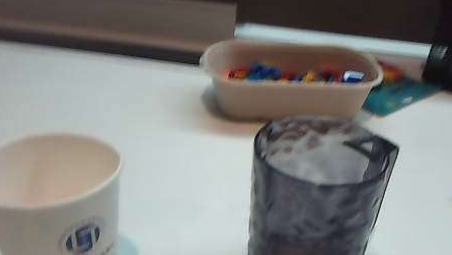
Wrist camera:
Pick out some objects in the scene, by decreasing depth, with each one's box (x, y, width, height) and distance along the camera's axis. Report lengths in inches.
1. teal card: [363, 76, 77, 40]; 21.4 in
2. red plastic clip: [280, 70, 19, 10]; 20.7 in
3. blue plastic clip: [342, 70, 22, 13]; 19.7 in
4. beige plastic container: [200, 40, 183, 80]; 17.9 in

